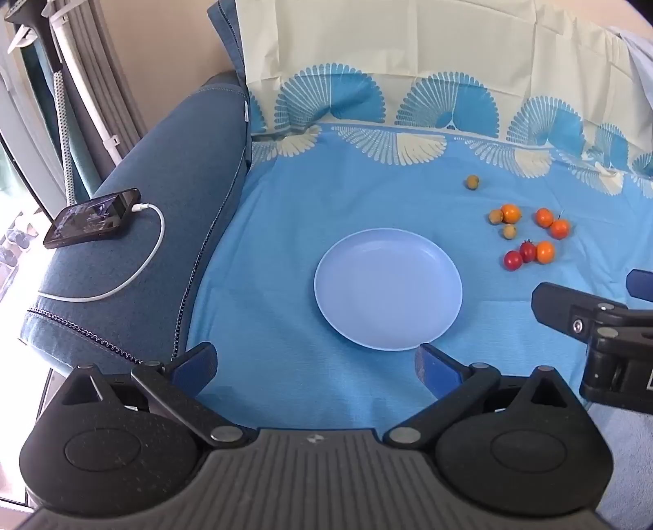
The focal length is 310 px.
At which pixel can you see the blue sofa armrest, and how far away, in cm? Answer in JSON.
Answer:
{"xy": [163, 195], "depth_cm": 37.2}

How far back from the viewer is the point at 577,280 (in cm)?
37.1

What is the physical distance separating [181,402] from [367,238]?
402mm

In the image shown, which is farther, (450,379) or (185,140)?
(185,140)

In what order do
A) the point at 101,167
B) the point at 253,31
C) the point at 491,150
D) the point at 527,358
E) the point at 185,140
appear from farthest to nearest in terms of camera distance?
1. the point at 101,167
2. the point at 491,150
3. the point at 253,31
4. the point at 185,140
5. the point at 527,358

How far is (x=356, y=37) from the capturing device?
0.512 meters

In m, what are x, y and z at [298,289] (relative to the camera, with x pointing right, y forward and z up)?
(-0.028, 0.418, -0.023)

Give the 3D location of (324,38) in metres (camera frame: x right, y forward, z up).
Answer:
(0.014, 0.517, 0.513)

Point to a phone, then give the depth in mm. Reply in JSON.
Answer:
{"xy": [92, 222], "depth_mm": 298}

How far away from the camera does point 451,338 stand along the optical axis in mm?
351

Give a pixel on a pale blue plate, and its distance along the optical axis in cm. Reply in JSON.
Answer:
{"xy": [388, 326], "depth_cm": 37.2}

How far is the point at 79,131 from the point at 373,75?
78.5 cm

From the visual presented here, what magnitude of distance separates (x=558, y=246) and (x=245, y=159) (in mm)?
667

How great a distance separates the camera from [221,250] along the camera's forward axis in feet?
1.465

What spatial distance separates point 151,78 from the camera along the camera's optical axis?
0.739m

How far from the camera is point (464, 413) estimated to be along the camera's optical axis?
0.069 m

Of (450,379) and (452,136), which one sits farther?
(452,136)

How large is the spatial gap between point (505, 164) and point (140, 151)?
0.743 metres

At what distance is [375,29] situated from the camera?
0.495 m

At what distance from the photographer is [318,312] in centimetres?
39.1
